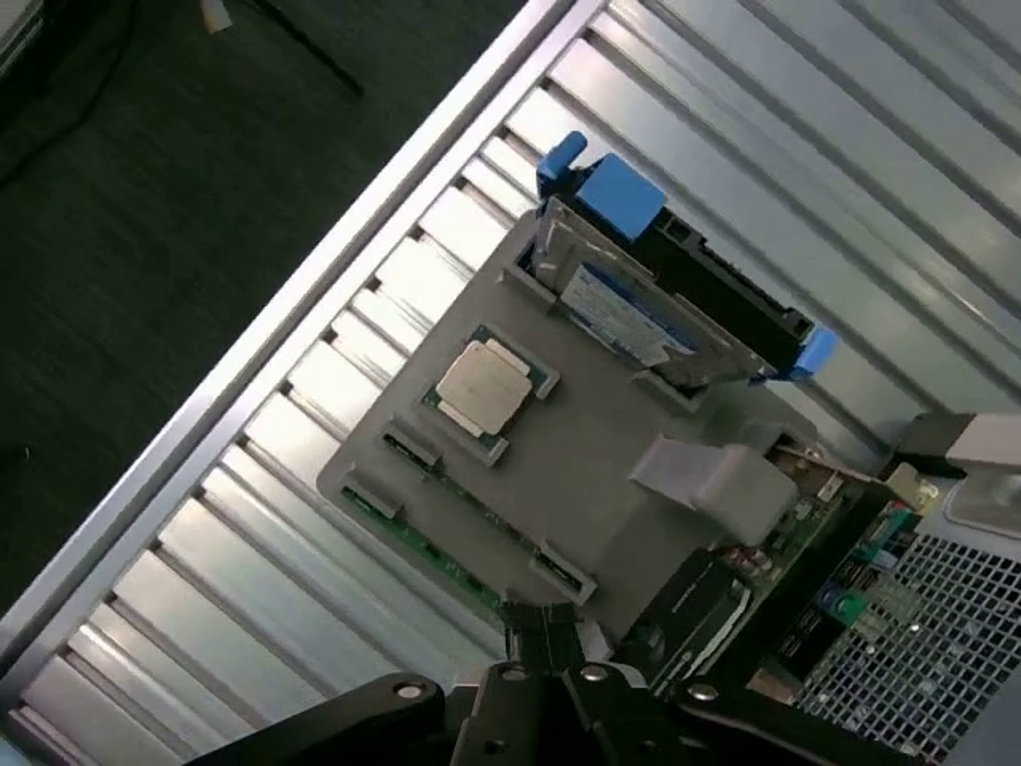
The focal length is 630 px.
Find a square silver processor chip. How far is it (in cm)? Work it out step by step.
Pixel: (484, 386)
Endpoints: (457, 421), (510, 355)
Size in pixels = sqrt((510 - 457)**2 + (421 - 355)**2) = 85 px
Physical size ~ 4.7 cm
Distance from the camera = focal length * physical size / size in pixels = 630 * 4.7 / 85 = 34.8 cm
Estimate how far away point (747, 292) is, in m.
0.219
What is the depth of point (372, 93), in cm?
122.6
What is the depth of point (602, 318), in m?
0.310
